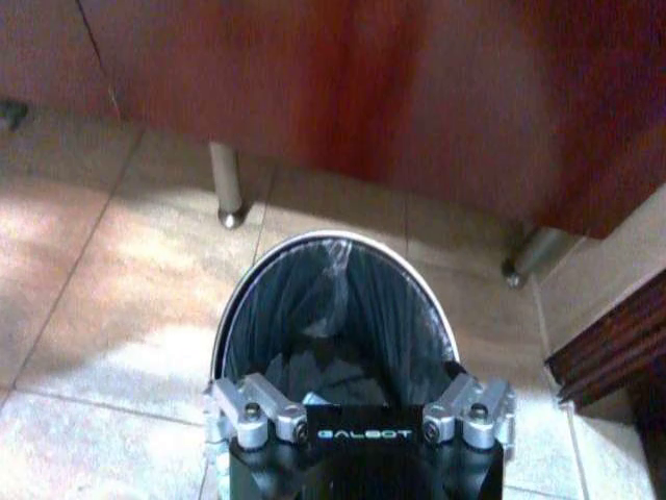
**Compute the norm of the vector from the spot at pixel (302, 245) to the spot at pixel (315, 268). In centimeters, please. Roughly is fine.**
roughly 3 centimeters

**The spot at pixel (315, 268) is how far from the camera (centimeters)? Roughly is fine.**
Maybe 39 centimeters.

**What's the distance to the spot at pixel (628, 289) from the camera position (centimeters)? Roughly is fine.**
Roughly 50 centimeters.

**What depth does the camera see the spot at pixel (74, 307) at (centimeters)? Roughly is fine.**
57 centimeters, roughly.

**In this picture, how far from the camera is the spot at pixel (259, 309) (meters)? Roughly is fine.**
0.36 meters or so.

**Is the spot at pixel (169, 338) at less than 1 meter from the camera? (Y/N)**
Y

